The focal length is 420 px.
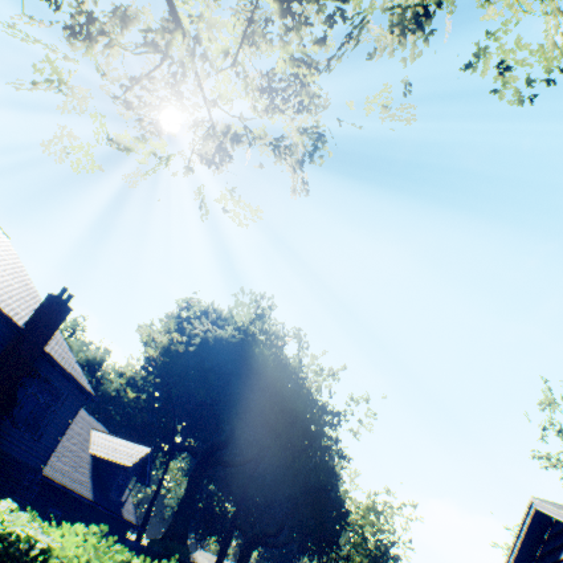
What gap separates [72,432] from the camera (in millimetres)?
23792

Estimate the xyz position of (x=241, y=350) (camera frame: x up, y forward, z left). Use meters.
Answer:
(-7.73, 50.45, 4.62)

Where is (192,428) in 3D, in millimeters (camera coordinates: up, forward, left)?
(-17273, 52828, 10628)

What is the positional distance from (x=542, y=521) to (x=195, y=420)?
46.5m

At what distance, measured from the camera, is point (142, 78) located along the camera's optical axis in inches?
278

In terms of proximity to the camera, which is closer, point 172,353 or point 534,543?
point 534,543

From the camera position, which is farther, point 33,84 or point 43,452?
point 43,452

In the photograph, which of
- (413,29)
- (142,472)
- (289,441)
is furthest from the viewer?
(289,441)

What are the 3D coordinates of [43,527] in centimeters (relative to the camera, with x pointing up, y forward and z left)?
(-285, 527, 279)

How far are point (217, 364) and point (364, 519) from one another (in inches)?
1951

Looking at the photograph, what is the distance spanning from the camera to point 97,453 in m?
24.9

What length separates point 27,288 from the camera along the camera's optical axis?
1895 cm

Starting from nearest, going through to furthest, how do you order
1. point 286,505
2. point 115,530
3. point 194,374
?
point 115,530, point 194,374, point 286,505

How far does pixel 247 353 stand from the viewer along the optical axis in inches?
2028

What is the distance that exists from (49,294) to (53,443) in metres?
6.67

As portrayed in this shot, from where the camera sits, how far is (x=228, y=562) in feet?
239

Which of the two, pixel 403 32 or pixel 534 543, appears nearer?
pixel 403 32

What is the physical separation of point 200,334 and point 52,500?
29.9 m

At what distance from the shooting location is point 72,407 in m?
19.5

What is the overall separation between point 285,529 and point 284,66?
73378 millimetres

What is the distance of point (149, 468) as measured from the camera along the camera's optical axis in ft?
86.3

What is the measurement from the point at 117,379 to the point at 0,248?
53.2m

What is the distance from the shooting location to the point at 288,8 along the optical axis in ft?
16.6
